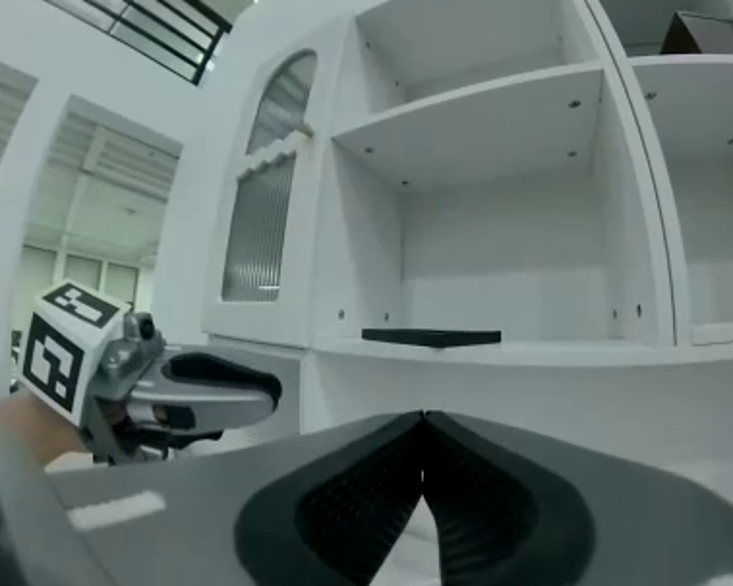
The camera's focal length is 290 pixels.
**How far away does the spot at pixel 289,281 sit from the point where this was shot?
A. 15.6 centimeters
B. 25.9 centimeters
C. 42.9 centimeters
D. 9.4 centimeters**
C

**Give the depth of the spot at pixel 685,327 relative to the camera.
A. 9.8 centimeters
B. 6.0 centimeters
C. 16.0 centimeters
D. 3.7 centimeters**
C

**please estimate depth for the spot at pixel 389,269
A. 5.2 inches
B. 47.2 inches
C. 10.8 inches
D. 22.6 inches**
D

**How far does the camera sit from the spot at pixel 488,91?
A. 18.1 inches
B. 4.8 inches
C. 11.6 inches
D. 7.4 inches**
C

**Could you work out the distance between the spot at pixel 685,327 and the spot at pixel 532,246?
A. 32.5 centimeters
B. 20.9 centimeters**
A

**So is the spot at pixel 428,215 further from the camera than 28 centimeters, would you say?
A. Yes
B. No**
A

